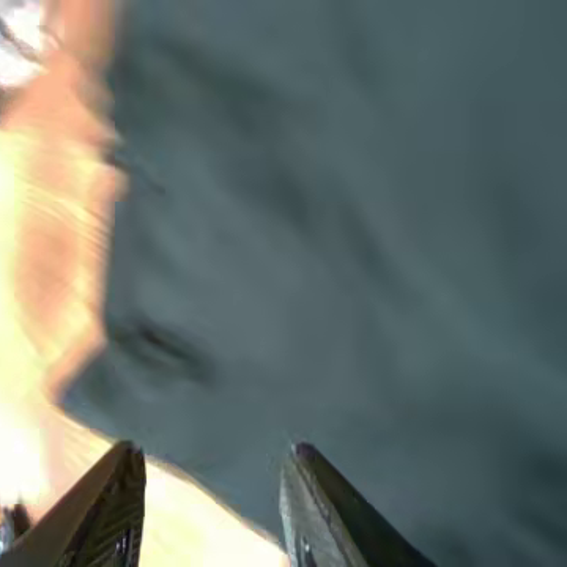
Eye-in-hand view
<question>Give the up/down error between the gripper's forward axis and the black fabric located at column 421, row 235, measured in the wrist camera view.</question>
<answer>up: 13 millimetres</answer>
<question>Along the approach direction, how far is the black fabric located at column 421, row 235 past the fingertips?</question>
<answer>94 millimetres</answer>
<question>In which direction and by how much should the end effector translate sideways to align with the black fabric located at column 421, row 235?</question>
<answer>right: 71 millimetres</answer>
